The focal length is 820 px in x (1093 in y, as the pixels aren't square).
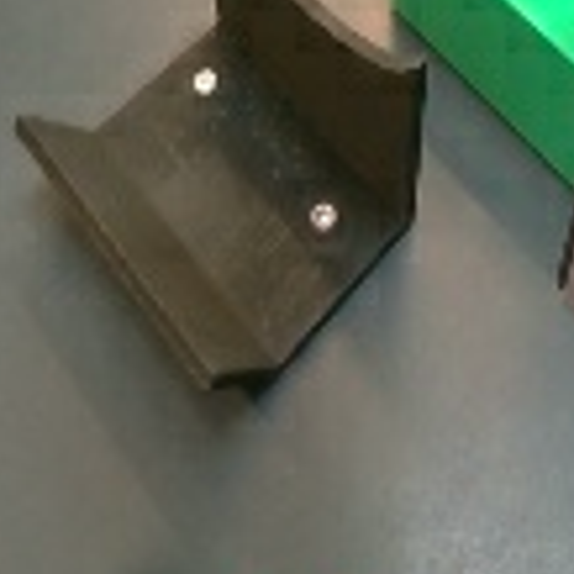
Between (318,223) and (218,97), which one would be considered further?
(218,97)

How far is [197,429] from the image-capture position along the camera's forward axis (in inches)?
12.29

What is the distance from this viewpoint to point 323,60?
32.1 cm

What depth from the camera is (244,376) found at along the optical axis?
0.979 ft

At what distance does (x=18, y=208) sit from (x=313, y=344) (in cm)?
13.5

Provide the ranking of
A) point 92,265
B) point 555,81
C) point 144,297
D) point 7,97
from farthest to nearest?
1. point 7,97
2. point 92,265
3. point 555,81
4. point 144,297

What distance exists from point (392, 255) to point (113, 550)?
0.135m

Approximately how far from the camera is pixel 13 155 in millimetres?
368

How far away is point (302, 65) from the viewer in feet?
1.104

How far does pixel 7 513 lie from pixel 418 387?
0.499ft

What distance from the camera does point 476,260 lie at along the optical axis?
0.332m

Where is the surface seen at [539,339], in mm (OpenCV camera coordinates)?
(99, 16, 316)

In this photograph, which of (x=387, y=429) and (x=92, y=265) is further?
(x=92, y=265)

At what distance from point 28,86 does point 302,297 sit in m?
0.155

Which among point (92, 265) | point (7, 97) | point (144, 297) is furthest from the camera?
point (7, 97)

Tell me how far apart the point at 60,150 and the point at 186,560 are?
0.421 ft

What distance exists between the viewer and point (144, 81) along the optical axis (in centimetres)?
38.1

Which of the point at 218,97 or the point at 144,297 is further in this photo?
the point at 218,97

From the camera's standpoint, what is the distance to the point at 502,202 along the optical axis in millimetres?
342

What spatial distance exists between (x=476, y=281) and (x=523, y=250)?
0.078ft

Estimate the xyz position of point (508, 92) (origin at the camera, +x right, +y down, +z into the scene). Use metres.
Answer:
(0.096, -0.063, 0.347)

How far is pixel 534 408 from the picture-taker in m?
0.306

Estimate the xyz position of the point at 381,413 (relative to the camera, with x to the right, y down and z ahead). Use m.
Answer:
(0.036, 0.035, 0.309)
